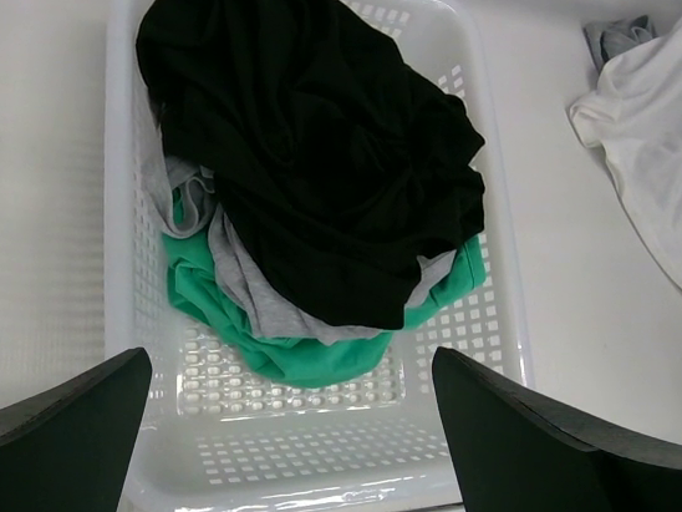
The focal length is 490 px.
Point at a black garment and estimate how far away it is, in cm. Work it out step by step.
Position in the image: (337, 155)
Endpoints: (230, 218), (389, 37)
Size in the image = √((389 - 230)² + (218 - 37)²) = 241 px
Real size ≈ 15.1 cm
Distance from the camera = focal length · real size / size in the image = 490 · 15.1 / 241 = 30.7 cm
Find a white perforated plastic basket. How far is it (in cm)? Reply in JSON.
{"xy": [240, 445], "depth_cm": 32.5}
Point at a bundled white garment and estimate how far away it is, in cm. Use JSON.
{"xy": [636, 115], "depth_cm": 52.5}
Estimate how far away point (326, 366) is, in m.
0.352
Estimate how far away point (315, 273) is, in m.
0.274
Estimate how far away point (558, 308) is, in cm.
47.1
